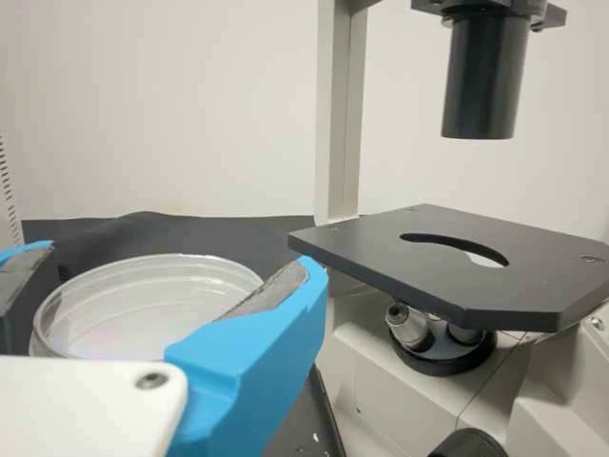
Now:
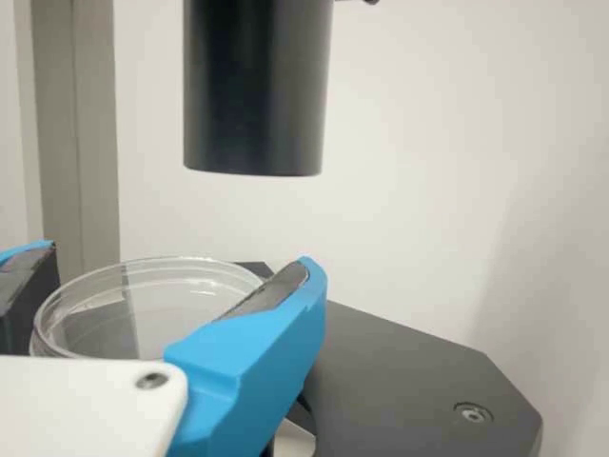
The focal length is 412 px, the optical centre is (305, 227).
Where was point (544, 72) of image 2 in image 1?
out of view
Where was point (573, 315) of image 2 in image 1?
out of view
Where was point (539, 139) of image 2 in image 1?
out of view
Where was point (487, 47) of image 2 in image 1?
out of view
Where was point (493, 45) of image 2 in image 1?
out of view
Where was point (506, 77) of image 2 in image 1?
out of view
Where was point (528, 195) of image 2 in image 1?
out of view
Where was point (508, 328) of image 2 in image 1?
out of view
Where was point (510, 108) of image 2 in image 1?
out of view
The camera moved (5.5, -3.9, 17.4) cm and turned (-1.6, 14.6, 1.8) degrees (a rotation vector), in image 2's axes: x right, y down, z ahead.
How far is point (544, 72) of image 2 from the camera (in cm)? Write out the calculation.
In image 1: out of view, so can't triangulate
Estimated depth ≈ 29.0 cm
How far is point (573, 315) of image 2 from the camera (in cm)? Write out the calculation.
In image 1: out of view, so can't triangulate
Estimated depth ≈ 28.5 cm
